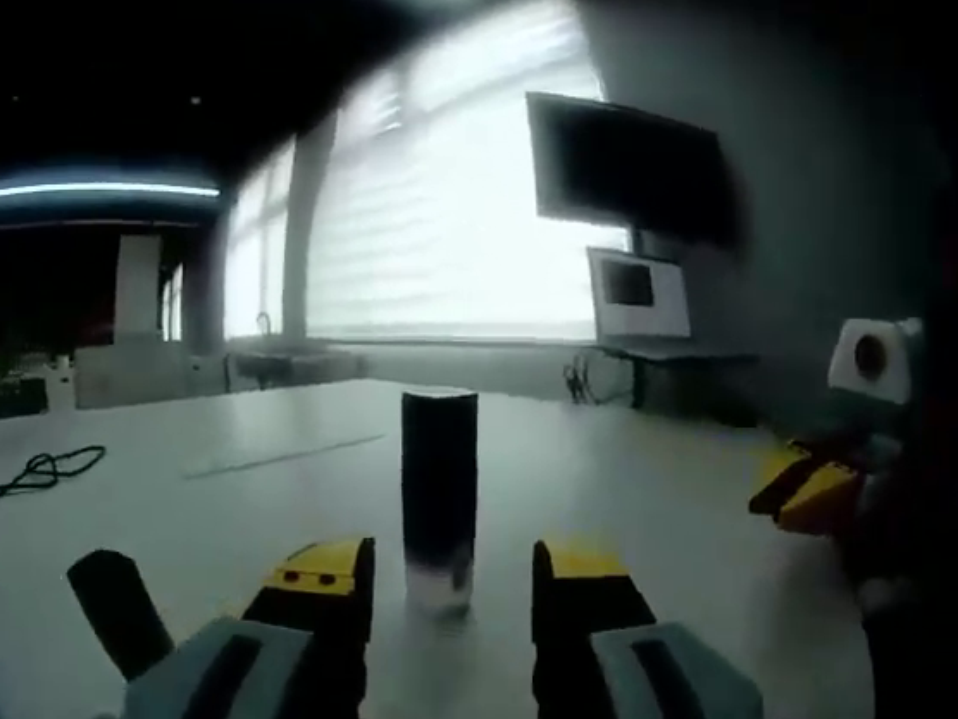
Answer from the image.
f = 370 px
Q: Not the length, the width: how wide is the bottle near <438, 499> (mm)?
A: 36 mm
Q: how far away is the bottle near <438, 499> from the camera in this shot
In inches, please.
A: 6.5 in
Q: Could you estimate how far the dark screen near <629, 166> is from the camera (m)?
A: 0.682 m
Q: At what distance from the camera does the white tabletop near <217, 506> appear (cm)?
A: 28.4 cm
